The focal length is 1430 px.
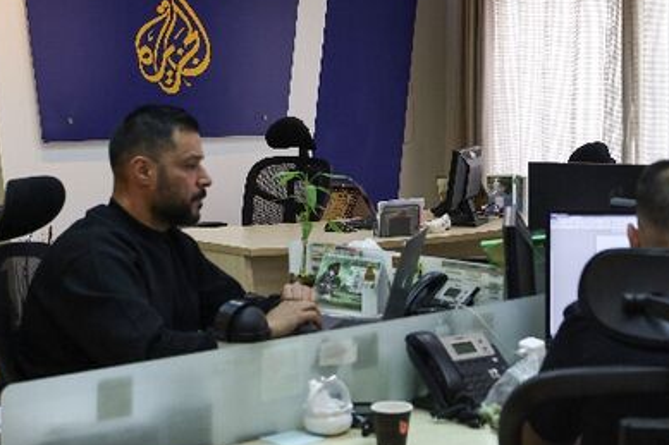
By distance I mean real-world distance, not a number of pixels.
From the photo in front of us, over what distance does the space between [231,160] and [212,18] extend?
2.72 ft

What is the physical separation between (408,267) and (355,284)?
0.40m

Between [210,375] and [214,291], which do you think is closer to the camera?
[210,375]

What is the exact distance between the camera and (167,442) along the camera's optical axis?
9.43 feet

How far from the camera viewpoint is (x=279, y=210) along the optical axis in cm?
745

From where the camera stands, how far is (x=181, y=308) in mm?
3750

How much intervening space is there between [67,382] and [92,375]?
0.05 m

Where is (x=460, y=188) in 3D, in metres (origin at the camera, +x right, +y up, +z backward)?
(0.61, 0.17, -6.93)

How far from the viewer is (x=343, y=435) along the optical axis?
10.1 feet

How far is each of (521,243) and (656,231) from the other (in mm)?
1169

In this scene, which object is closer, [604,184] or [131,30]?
[604,184]

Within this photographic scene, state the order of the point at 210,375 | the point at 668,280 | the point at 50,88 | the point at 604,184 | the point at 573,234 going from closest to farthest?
the point at 668,280
the point at 210,375
the point at 573,234
the point at 604,184
the point at 50,88

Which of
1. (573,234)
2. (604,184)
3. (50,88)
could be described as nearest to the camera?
(573,234)

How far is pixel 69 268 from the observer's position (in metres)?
3.37

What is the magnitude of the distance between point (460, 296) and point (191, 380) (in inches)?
42.2

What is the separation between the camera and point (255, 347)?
3.01 m

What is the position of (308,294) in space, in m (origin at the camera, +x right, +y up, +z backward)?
(-0.06, -0.18, -3.59)

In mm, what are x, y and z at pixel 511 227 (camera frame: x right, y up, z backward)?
(469, -14, -3778)

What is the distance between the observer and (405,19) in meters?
9.47

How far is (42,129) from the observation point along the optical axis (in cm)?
749

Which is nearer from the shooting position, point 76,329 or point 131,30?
point 76,329

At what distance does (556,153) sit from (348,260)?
4.93 metres

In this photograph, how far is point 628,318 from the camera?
2.18 metres
